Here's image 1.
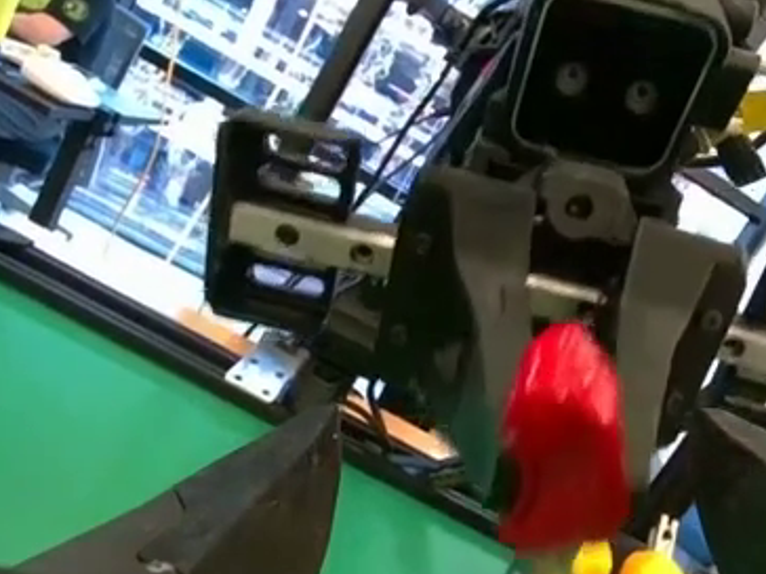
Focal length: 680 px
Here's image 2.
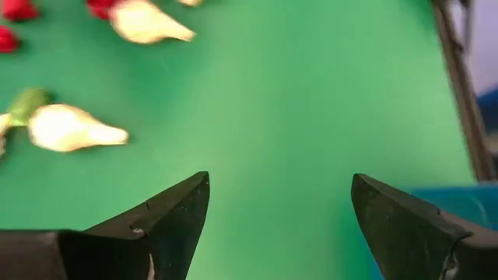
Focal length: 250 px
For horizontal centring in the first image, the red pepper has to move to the left.
